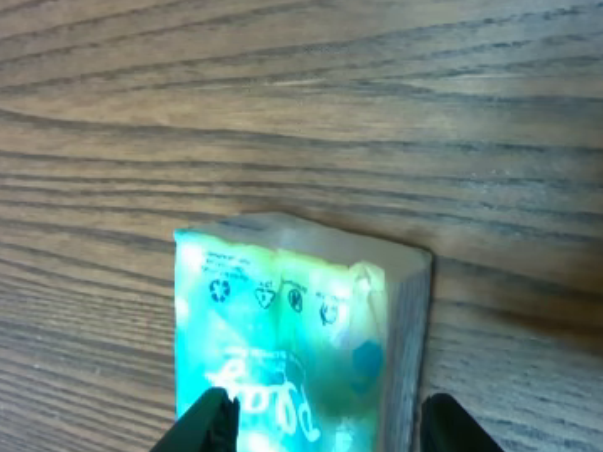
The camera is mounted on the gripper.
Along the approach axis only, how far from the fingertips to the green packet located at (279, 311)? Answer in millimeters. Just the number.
15
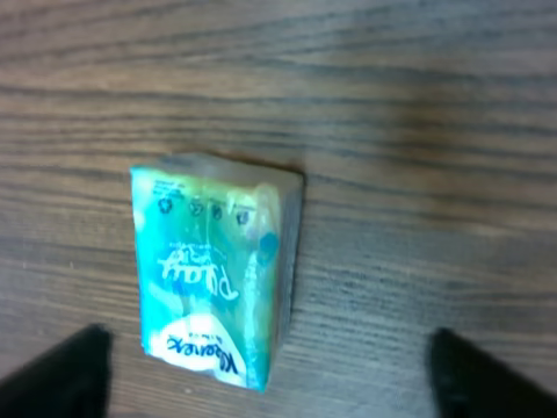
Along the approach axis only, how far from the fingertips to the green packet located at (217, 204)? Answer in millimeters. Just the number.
22
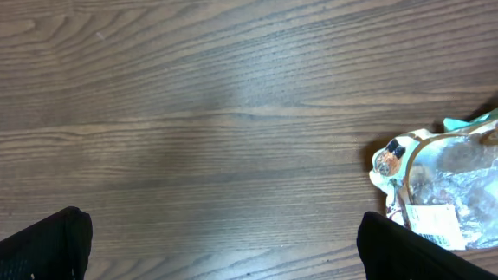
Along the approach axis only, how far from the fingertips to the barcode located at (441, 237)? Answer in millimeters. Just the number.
130
